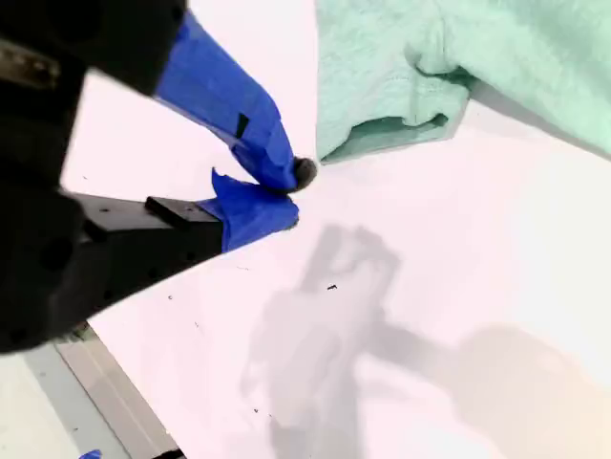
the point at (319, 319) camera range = 20 cm
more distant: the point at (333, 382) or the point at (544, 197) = The point at (333, 382)
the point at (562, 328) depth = 14 cm
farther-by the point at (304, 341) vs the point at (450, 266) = 4 cm
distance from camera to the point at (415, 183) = 18 cm
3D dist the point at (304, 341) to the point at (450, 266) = 9 cm
